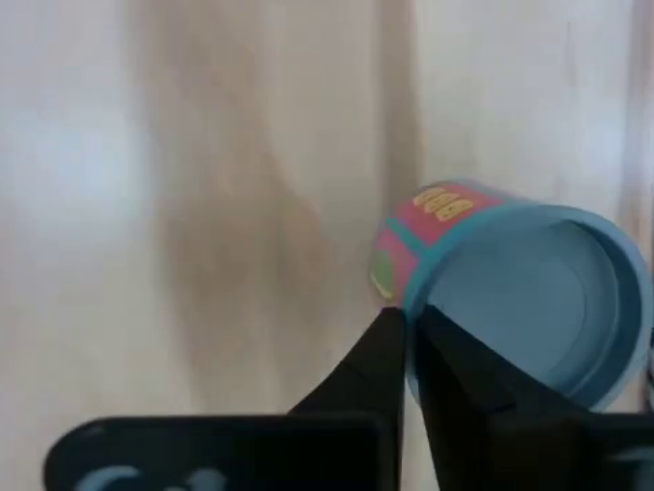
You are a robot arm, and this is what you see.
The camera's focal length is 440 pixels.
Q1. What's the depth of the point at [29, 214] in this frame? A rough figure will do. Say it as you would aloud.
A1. Seventeen centimetres.

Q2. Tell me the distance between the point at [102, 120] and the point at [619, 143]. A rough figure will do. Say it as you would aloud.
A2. Twenty-three centimetres.

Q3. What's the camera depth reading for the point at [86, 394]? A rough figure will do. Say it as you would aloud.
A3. Eighteen centimetres.

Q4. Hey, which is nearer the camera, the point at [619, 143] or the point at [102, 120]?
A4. The point at [102, 120].

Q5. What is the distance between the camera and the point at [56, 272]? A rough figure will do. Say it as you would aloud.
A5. Seventeen centimetres.

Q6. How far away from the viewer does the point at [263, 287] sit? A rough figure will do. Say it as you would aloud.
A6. Nineteen centimetres.

